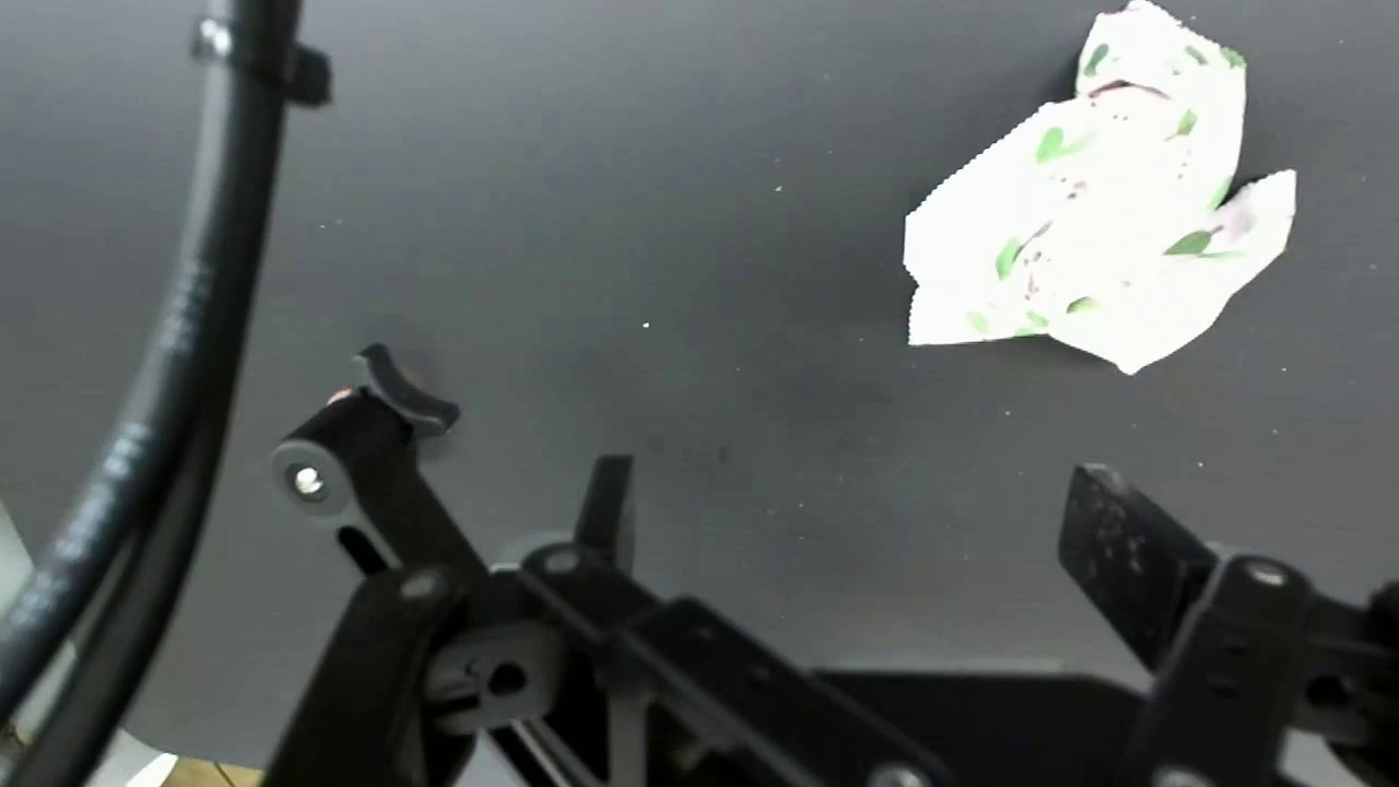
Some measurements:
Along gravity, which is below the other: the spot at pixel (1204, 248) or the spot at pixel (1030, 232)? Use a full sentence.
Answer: Of the spot at pixel (1204, 248) and the spot at pixel (1030, 232), the spot at pixel (1204, 248) is lower.
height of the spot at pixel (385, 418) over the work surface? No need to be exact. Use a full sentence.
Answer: The spot at pixel (385, 418) is 21 cm above the work surface.
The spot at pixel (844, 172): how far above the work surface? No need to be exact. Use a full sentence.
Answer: Measured up from the work surface, the spot at pixel (844, 172) is at 0 cm.
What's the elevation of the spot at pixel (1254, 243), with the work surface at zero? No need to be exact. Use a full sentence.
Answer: The spot at pixel (1254, 243) is 3 cm above the work surface.
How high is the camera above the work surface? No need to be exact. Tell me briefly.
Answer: The camera is 39 cm above the work surface.
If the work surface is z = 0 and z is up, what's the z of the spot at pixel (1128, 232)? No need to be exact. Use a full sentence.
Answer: The spot at pixel (1128, 232) is 7 cm above the work surface.
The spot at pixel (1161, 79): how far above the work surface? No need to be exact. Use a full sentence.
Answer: The spot at pixel (1161, 79) is 5 cm above the work surface.
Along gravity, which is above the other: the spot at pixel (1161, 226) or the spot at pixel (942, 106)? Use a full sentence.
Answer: Of the spot at pixel (1161, 226) and the spot at pixel (942, 106), the spot at pixel (1161, 226) is higher.
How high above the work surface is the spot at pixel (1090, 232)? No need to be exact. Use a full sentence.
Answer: Measured up from the work surface, the spot at pixel (1090, 232) is at 7 cm.
